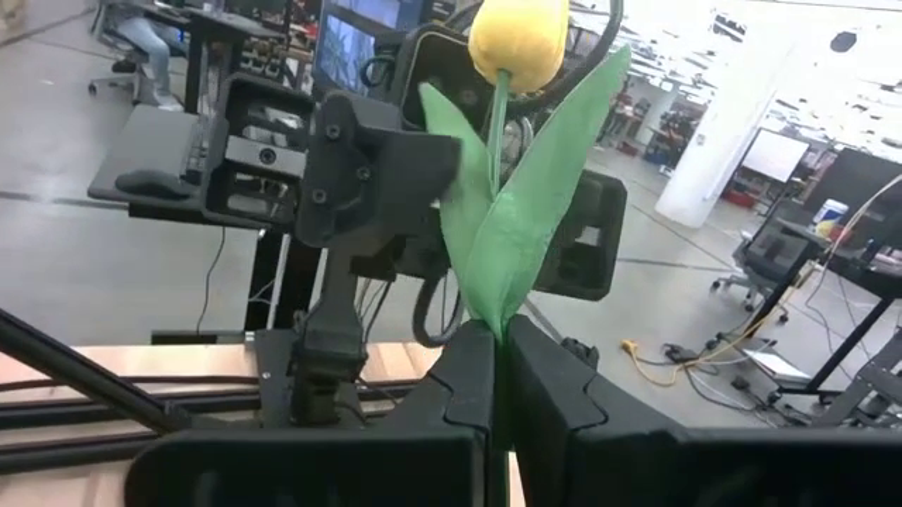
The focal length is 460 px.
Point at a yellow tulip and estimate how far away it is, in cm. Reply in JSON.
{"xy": [517, 30], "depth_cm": 13.9}
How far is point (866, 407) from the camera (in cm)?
251.1
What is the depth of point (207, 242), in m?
2.366
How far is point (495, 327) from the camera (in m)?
0.099
